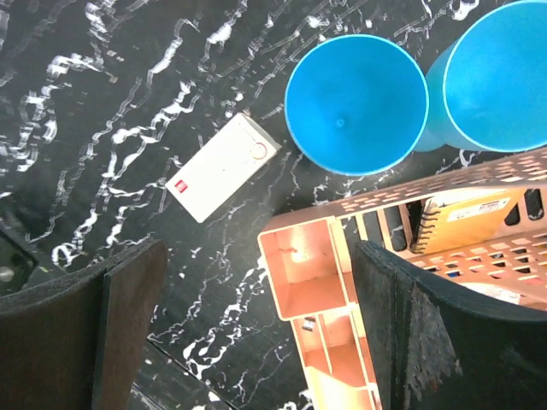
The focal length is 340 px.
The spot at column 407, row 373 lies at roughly 9.4 cm from the camera.
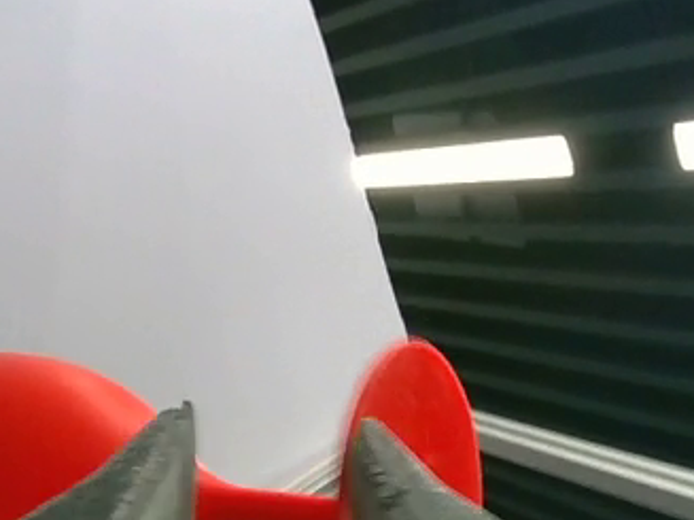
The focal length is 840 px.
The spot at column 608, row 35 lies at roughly 199.7 cm from the camera.
